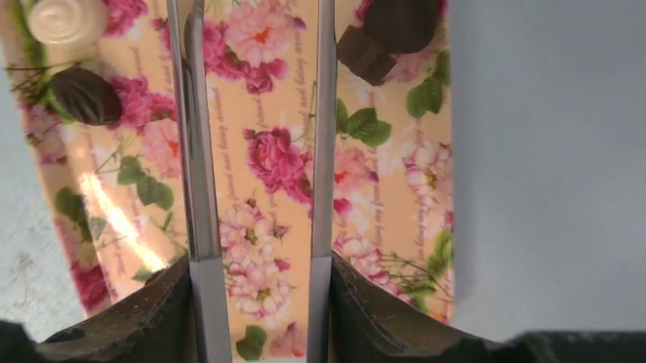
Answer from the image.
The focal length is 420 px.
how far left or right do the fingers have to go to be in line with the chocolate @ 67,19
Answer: 3.6 in to the left.
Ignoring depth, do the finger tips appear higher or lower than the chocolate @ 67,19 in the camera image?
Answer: Lower.
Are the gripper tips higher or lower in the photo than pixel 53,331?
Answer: Higher.
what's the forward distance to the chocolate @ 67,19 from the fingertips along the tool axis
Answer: 4.5 in.
